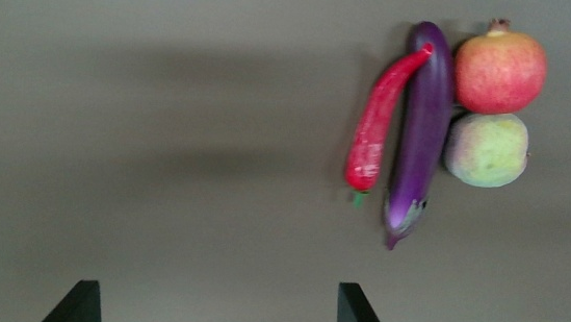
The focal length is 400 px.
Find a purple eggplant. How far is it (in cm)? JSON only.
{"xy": [431, 89], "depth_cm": 37.6}
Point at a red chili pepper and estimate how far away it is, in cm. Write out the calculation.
Position in the image: (363, 164)
Endpoints: (352, 185), (409, 54)
Apparent span = √((409 - 352)² + (185 - 54)²) = 143 px
True span ≈ 14.0 cm
Distance from the camera = focal length · true span / apparent span = 400 · 14.0 / 143 = 39.2 cm
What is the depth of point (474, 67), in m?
0.362
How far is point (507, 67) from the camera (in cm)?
34.5
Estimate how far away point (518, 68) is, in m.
0.343
